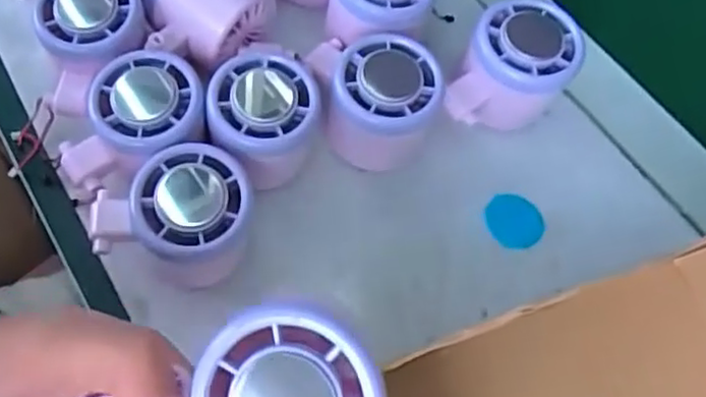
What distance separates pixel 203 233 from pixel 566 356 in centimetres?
17.0

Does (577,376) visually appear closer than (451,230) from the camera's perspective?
Yes

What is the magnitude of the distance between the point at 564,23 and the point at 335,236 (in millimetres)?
162

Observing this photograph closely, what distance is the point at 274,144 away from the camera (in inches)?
12.44

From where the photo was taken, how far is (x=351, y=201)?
0.365 meters

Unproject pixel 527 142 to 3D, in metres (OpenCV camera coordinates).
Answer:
(0.093, -0.033, 0.384)

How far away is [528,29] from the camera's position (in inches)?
14.15

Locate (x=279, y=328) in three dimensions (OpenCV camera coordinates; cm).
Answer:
(-2.3, 3.7, 20.0)

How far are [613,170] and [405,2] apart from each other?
14.7 cm

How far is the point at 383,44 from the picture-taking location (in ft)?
1.122

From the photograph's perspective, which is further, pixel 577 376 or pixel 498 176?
pixel 498 176

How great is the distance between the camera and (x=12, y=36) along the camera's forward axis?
0.379 metres

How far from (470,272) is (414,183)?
5.2cm

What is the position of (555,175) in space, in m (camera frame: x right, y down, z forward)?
(0.107, -0.015, 0.383)

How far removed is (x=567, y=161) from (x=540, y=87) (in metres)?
0.056

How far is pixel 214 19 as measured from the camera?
13.59 inches

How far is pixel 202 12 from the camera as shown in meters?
0.346

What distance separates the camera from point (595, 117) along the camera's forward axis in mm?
391

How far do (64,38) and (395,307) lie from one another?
21.5 cm

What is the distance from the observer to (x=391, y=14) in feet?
1.140
